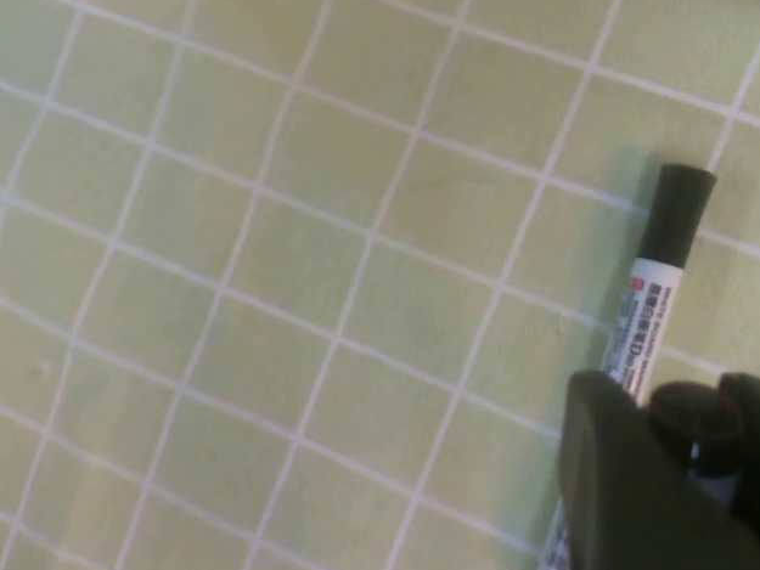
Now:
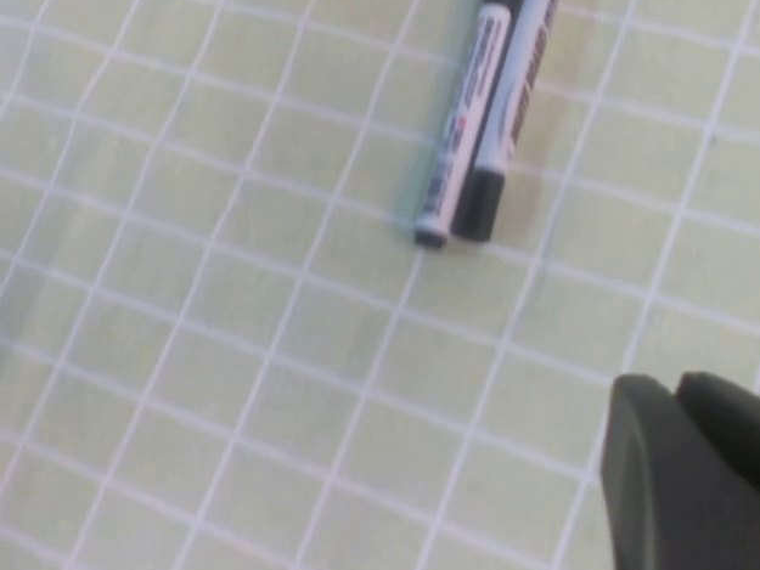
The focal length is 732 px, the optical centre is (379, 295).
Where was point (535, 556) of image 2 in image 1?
out of view
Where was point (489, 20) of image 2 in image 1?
[654, 286]
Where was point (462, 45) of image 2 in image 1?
[604, 301]
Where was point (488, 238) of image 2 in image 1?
out of view
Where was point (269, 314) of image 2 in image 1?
out of view
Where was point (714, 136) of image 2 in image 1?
out of view
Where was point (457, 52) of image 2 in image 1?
[596, 311]
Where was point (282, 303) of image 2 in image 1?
out of view
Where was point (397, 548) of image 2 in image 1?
out of view
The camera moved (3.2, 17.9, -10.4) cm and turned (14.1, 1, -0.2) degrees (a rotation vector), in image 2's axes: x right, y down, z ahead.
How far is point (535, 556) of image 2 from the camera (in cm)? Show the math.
Match in image 1: out of view, so can't triangulate
Depth by eye ~ 28.7 cm
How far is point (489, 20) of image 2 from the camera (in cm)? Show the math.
Match in image 1: (654, 286)
Lens distortion: small
Without the rotation = (654, 286) rotated by (-14.1, -1, 0.2) degrees = (647, 470)
Shift in y = 470 - 20 = 450 px
Pixels from centre = 470 - 295 = 175 px
Depth = (focal length * move down - pixels from centre * move ahead) / shift = (732 * 17.9 - 175 * (-10.4)) / 450 = (13102.8 - (-1820)) / 450 = 14922.8 / 450 = 33.2 cm
